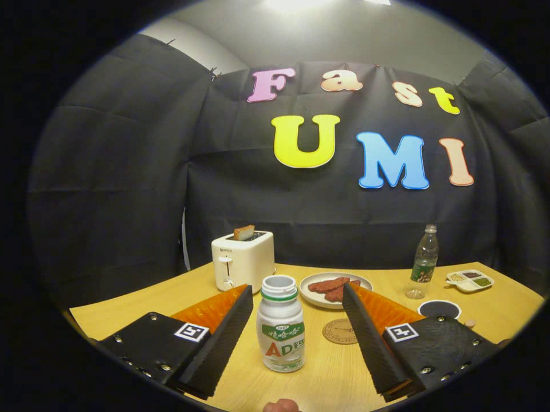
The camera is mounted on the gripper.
which of the surface at (213,280) and the surface at (314,213) does the camera see from farther away

the surface at (314,213)

So which is further, the surface at (435,249) or the surface at (412,242)?

the surface at (412,242)

Identify whichever of the surface at (268,149) and the surface at (224,333) lies farther from the camera.

the surface at (268,149)

At what distance from the camera does the surface at (403,178) appear? (in inches)

~26.1 in

Tell me how far it is between the surface at (268,149) and the surface at (435,249). (in inches)

~30.8 in

Calculate the distance from the surface at (213,280) to the surface at (224,333). (in inches)

~21.5 in

